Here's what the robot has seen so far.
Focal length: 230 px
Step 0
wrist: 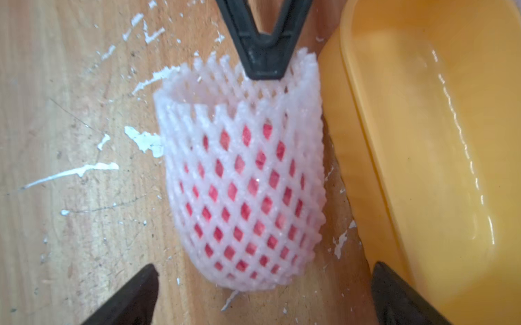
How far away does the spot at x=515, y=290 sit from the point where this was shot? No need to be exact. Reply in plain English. 7 inches or so.
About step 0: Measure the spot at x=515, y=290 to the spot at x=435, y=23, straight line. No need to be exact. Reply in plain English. It comes to 9 inches.
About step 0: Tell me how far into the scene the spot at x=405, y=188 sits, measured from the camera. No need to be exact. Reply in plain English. It's about 8 inches away.
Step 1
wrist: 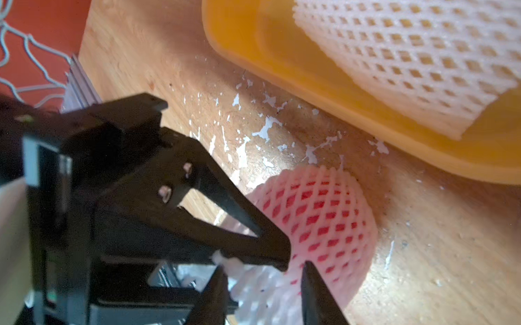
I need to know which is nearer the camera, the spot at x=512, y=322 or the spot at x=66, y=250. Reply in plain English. The spot at x=66, y=250 is closer.
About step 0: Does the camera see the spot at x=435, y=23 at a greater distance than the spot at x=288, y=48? Yep
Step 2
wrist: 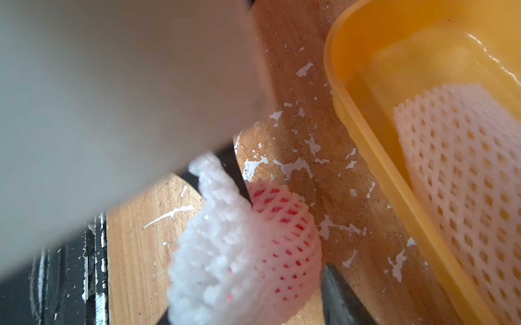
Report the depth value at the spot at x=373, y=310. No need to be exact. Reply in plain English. About 7 inches from the camera.
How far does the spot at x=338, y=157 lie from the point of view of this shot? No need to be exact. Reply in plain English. About 8 inches.
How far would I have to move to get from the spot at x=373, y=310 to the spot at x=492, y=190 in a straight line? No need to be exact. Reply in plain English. It's about 4 inches.
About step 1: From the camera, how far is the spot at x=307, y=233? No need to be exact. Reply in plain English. The spot at x=307, y=233 sits about 5 inches away.
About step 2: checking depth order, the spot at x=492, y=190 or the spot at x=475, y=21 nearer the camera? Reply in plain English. I'd say the spot at x=492, y=190.
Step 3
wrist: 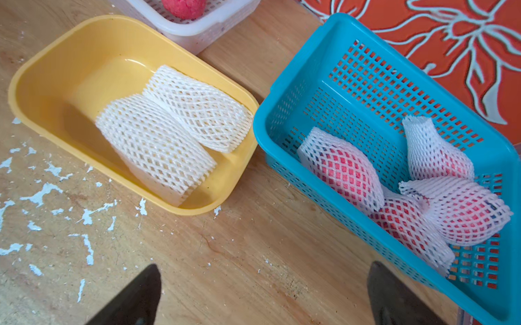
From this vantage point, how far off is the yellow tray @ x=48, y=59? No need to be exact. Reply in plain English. Approximately 10 inches.
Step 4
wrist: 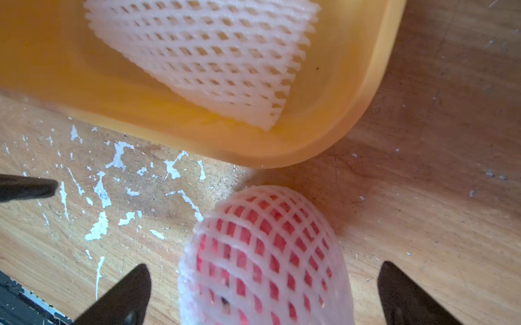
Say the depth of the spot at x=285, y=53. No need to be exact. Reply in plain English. 4 inches or so.
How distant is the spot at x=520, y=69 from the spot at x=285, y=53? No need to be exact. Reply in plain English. The distance is about 5 inches.
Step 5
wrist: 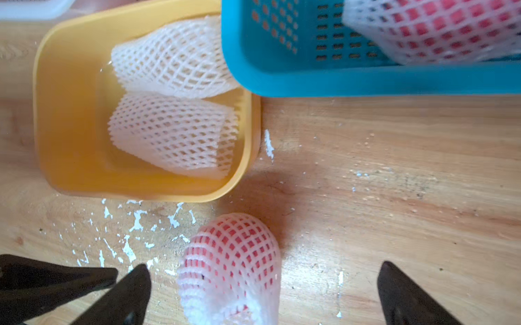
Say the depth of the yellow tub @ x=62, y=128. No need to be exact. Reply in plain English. Somewhere near 11 inches.
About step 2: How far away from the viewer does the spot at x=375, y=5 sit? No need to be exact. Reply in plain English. 6 inches from the camera.
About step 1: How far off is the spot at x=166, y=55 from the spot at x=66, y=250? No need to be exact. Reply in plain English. Roughly 12 inches.
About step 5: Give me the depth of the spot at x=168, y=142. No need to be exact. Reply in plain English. It's about 9 inches away.
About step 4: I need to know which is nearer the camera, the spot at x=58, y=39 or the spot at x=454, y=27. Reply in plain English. The spot at x=454, y=27 is nearer the lens.
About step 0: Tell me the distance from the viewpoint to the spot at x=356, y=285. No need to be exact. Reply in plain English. I'd say 7 inches.
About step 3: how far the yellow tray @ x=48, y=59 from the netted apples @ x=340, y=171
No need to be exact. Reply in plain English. roughly 14 inches
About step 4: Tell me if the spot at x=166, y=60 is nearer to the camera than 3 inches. Nope
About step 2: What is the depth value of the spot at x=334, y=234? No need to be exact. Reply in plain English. It's roughly 7 inches from the lens.
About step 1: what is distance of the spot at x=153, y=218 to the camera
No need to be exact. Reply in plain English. About 4 inches from the camera.
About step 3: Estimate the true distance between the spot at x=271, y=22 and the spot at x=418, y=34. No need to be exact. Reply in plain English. Just about 11 inches.
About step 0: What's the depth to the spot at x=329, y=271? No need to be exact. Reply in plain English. I'd say 7 inches.
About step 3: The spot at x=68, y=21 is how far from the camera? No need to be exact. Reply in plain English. Somewhere near 13 inches.
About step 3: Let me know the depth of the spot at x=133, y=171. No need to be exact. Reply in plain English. The depth is 11 inches.
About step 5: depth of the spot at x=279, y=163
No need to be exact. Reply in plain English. I'd say 9 inches.
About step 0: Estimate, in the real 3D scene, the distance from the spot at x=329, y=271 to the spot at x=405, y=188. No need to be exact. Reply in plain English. About 4 inches.
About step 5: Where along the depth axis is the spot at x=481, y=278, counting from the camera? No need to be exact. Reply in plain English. Estimated at 8 inches.
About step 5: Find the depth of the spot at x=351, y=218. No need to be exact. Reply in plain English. The depth is 9 inches.
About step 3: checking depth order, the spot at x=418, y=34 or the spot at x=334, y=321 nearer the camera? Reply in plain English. It's the spot at x=334, y=321.
